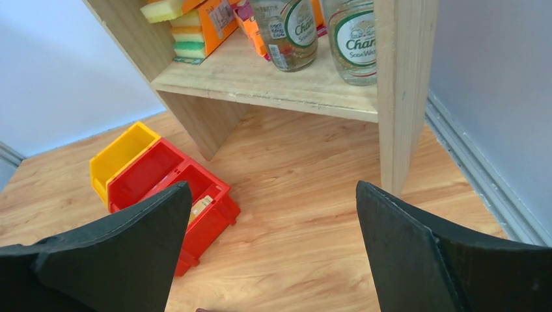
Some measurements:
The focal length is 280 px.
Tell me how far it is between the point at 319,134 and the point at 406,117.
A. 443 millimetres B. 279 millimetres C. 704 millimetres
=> B
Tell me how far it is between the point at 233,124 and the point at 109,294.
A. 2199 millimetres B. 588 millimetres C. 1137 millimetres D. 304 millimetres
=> B
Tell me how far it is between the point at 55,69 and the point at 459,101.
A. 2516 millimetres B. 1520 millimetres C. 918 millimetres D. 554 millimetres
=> C
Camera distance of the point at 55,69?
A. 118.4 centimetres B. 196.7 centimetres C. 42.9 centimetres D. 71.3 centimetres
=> D
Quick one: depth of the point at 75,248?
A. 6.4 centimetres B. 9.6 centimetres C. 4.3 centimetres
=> A
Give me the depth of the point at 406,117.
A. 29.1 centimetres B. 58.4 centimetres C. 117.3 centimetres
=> A
